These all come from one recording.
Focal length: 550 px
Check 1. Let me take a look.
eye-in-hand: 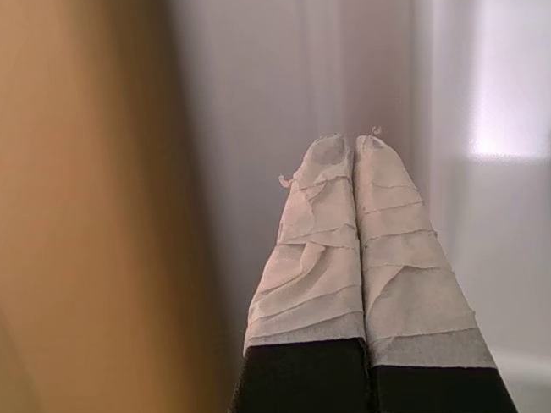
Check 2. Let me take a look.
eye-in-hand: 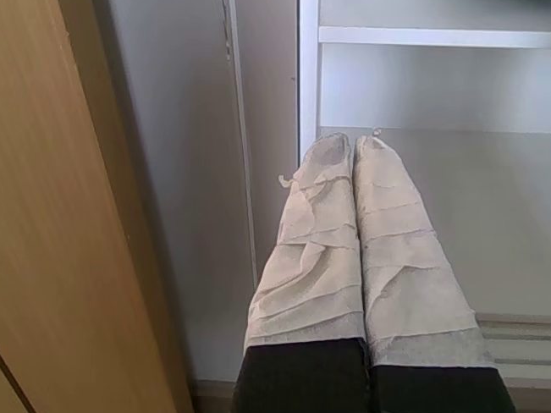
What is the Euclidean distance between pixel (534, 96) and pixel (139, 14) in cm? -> 85.7 centimetres
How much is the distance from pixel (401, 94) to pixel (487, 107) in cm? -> 16.7 centimetres
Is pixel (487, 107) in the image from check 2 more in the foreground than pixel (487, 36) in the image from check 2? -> no
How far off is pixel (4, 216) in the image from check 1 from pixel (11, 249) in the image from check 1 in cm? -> 2.3 centimetres
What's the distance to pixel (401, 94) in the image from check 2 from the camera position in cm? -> 104.2 centimetres
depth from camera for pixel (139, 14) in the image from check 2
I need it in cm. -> 38.4 centimetres
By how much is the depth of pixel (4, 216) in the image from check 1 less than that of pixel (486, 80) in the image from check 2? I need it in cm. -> 68.5 centimetres
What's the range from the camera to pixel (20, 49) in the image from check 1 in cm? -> 25.9 centimetres
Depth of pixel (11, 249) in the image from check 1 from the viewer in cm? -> 32.7 centimetres
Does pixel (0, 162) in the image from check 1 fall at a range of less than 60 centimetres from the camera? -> yes
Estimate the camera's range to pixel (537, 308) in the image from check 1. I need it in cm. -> 58.9 centimetres
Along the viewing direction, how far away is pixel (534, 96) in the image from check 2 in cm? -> 101.2 centimetres
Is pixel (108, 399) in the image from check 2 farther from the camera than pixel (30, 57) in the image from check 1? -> yes
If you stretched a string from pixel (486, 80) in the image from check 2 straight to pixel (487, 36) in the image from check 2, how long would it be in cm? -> 51.5 centimetres
